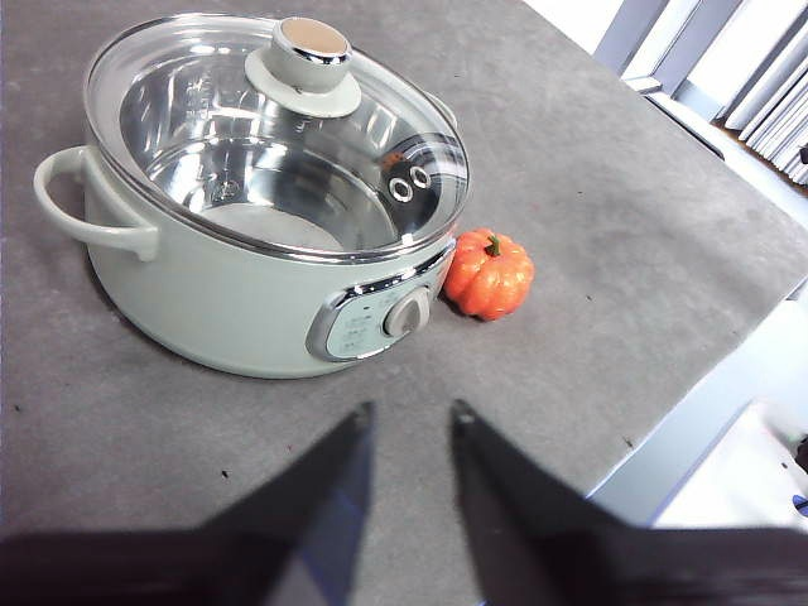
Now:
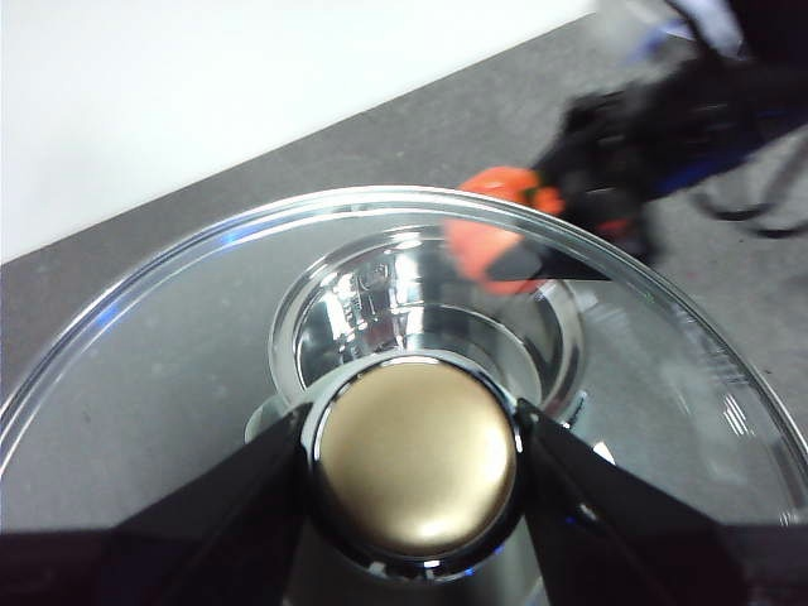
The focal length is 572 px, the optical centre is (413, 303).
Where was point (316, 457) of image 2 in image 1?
moved
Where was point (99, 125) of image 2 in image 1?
out of view
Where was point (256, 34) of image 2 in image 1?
out of view
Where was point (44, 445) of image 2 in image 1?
out of view
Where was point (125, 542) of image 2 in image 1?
on the gripper
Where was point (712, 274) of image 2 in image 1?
[551, 209]
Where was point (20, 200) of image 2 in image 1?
out of view
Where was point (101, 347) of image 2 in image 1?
out of view
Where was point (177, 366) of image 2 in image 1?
out of view
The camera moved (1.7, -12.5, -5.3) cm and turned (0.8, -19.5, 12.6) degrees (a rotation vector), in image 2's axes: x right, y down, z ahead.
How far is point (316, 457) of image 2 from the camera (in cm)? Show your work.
Same point in image 1: it moved, so can't triangulate
Depth ≈ 10.6 cm
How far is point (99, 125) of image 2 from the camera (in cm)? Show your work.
Same point in image 1: out of view, so can't triangulate
Depth ≈ 69.6 cm
